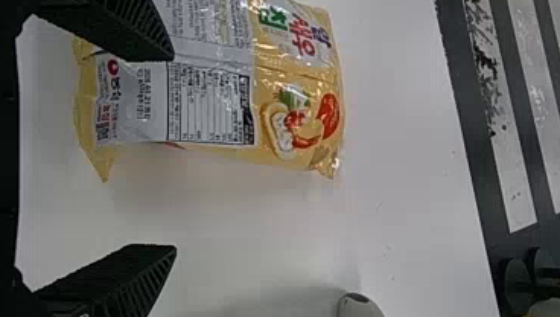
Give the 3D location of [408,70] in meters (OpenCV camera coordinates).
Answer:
(0.187, -0.127, 0.469)

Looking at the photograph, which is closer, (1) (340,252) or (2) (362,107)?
(1) (340,252)

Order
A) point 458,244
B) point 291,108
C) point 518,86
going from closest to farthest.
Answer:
point 291,108
point 458,244
point 518,86

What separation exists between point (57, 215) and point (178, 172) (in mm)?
89

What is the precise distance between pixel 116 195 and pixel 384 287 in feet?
0.98

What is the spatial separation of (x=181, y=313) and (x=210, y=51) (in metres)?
0.20

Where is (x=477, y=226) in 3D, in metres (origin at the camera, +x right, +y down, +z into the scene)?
(0.305, 0.105, 0.498)

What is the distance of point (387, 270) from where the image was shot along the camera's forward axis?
387 mm

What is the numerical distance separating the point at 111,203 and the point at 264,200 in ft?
0.42

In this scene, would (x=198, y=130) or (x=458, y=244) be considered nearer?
(x=198, y=130)

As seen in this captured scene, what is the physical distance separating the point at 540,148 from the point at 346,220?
2829 millimetres

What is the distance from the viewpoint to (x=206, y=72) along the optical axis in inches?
9.41

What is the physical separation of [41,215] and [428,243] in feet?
1.37

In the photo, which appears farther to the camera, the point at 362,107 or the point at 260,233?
the point at 362,107

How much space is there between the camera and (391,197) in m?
0.41

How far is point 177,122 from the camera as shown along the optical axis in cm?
22.2

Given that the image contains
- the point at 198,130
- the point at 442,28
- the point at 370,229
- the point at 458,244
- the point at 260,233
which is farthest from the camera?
the point at 442,28

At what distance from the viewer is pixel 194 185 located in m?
0.29

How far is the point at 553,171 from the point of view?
2483mm

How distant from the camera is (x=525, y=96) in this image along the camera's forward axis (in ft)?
7.97

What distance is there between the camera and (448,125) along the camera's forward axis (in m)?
0.50

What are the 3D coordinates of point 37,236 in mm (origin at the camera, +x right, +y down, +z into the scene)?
(-163, 53, 230)

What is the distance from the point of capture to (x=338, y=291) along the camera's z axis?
34.7 cm
